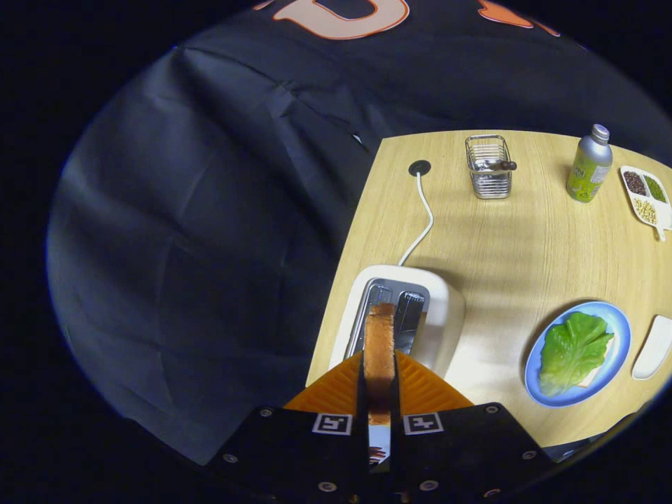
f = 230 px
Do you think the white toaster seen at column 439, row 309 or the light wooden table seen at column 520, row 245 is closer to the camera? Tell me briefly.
The white toaster is in front.
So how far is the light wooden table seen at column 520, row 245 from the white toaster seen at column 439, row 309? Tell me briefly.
Approximately 242 millimeters.
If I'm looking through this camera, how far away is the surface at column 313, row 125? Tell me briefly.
About 711 millimeters from the camera.
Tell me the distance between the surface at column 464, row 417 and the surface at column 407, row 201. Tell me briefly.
About 490 millimeters apart.
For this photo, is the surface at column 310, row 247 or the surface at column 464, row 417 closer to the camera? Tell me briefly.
Looks like the surface at column 464, row 417.
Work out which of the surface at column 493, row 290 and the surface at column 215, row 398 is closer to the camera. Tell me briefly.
The closer one is the surface at column 493, row 290.
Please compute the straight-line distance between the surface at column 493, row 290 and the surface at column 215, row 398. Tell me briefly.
780 millimeters
